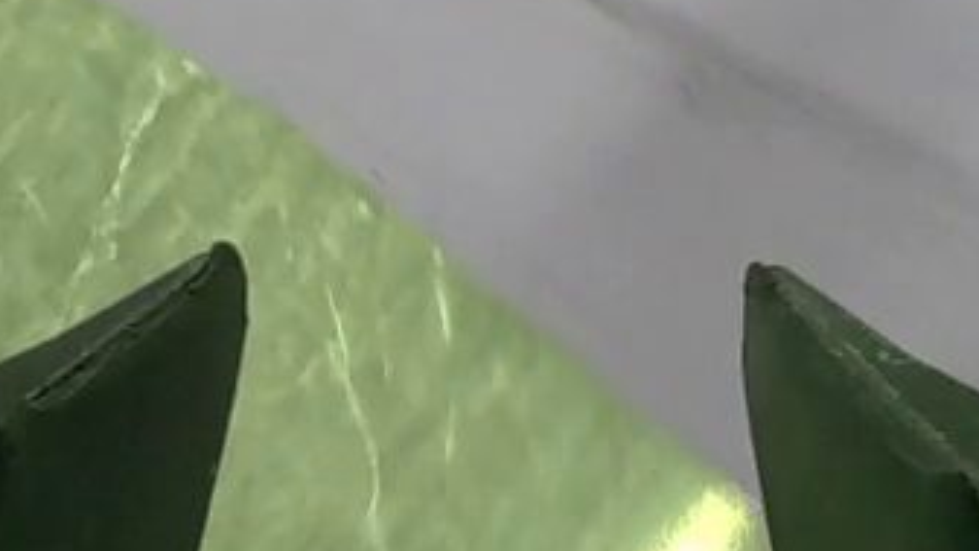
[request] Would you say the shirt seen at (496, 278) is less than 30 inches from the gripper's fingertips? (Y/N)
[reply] Y
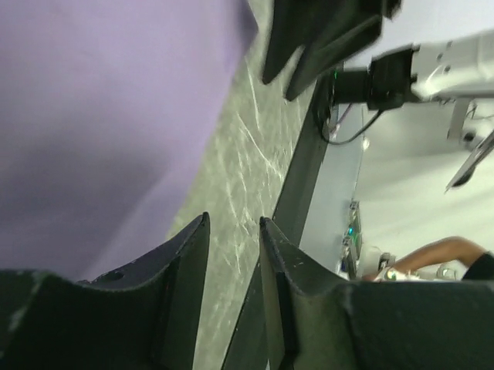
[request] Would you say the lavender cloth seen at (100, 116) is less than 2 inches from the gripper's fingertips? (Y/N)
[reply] N
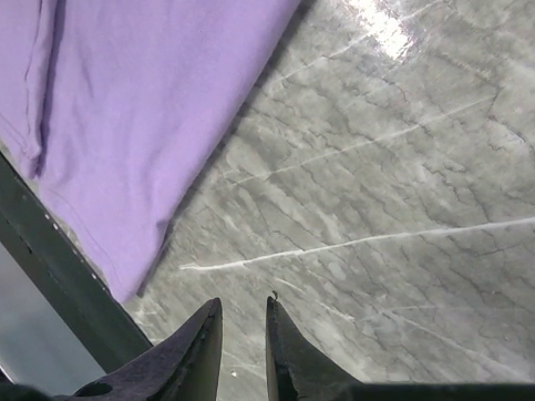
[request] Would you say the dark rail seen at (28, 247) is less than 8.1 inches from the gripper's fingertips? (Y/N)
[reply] N
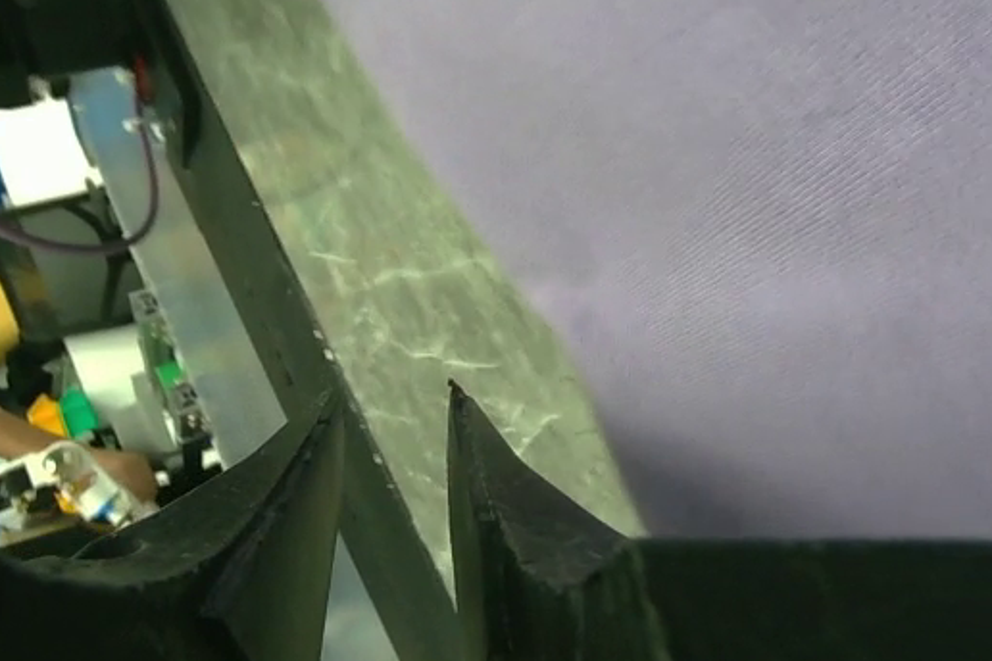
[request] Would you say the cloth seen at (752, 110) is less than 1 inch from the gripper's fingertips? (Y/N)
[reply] N
